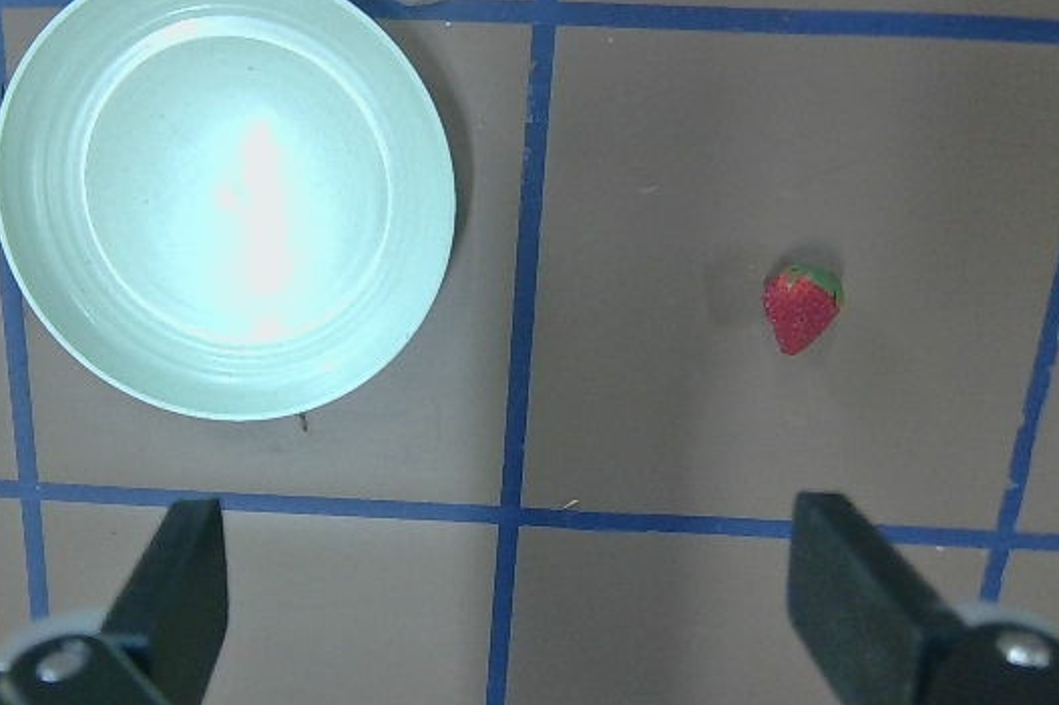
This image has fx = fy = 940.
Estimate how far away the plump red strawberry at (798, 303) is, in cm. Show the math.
True size: about 3.5 cm
Endpoints: (773, 329), (830, 272)
Apparent size = sqrt((830 - 773)^2 + (329 - 272)^2) = 81 px
Depth = focal length * true size / apparent size = 940 * 3.5 / 81 = 40.6 cm
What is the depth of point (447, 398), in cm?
44.6
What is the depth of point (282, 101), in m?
0.405
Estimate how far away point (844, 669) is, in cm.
12.5
